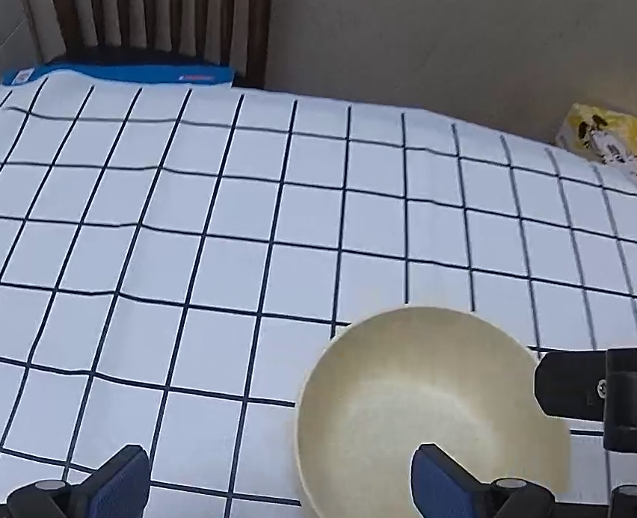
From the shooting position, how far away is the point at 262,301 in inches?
11.61

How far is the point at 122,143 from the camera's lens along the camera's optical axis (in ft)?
1.17

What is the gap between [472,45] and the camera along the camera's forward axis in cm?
100.5

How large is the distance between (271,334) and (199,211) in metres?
0.09

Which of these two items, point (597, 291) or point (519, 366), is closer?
point (519, 366)

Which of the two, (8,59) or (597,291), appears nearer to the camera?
(597,291)

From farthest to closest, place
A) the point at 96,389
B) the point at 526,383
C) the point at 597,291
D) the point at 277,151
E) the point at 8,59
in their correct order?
the point at 8,59, the point at 277,151, the point at 597,291, the point at 96,389, the point at 526,383

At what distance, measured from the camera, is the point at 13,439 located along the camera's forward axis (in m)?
0.23

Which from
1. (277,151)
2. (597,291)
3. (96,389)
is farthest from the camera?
(277,151)

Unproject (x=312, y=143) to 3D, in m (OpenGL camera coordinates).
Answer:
(-0.003, 0.078, -0.372)

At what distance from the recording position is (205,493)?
0.760 ft

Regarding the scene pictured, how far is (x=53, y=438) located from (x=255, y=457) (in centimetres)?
9.9

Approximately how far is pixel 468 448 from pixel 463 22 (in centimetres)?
91.7

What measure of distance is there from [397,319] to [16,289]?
209 millimetres

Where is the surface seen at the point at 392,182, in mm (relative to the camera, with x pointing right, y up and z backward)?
(48, 50, -357)

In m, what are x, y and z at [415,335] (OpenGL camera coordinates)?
(0.042, -0.033, -0.242)

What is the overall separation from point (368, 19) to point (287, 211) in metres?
0.78

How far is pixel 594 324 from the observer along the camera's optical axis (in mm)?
310

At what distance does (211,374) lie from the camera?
0.27 metres

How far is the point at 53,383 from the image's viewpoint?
0.25 m

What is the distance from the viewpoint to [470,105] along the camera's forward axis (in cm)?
112.0

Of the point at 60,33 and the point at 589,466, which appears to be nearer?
the point at 589,466

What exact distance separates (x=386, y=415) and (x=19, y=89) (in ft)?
1.20
